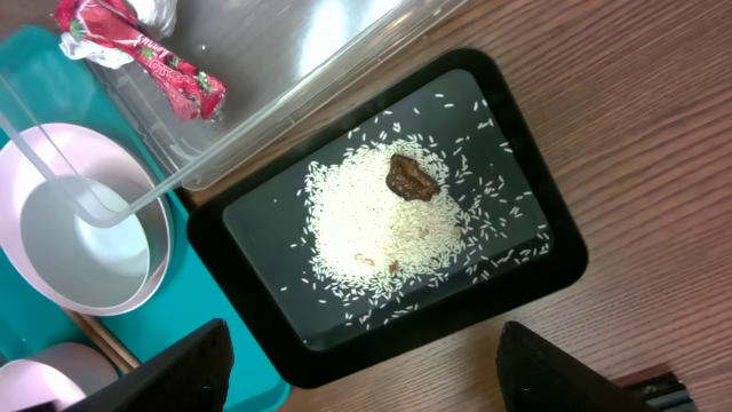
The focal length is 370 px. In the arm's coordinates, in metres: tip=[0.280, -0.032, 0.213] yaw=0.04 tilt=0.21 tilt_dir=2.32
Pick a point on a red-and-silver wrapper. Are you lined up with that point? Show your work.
Red-and-silver wrapper: pixel (97, 21)
Where the gripper would land: (400, 183)
Error right in the image ≈ -0.217 m
Error up in the image ≈ 0.114 m
Image right, in the arm's axes = (cos(yaw), sin(yaw)) = (cos(0.04), sin(0.04)) = (0.999, 0.040)
Image up, in the arm's axes = (-sin(yaw), cos(yaw)) = (-0.040, 0.999)
Move = error right * image right + error up * image up = -0.217 * (0.999, 0.040) + 0.114 * (-0.040, 0.999) = (-0.221, 0.105) m
Target = tip + move = (0.280, -0.032) + (-0.221, 0.105) = (0.059, 0.073) m
Distance to move = sqrt((-0.221)^2 + 0.105^2) = 0.245 m
Lined up (within 0.02 m)? 0.245 >= 0.02, so no
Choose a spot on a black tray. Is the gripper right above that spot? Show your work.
Black tray: pixel (245, 227)
Where the gripper would land: (400, 183)
Error right in the image ≈ -0.141 m
Error up in the image ≈ -0.052 m
Image right, in the arm's axes = (cos(yaw), sin(yaw)) = (cos(0.04), sin(0.04)) = (0.999, 0.040)
Image up, in the arm's axes = (-sin(yaw), cos(yaw)) = (-0.040, 0.999)
Move = error right * image right + error up * image up = -0.141 * (0.999, 0.040) + (-0.052) * (-0.040, 0.999) = (-0.139, -0.058) m
Target = tip + move = (0.280, -0.032) + (-0.139, -0.058) = (0.141, -0.090) m
Distance to move = sqrt((-0.139)^2 + (-0.058)^2) = 0.151 m
Lined up (within 0.02 m)? 0.151 >= 0.02, so no
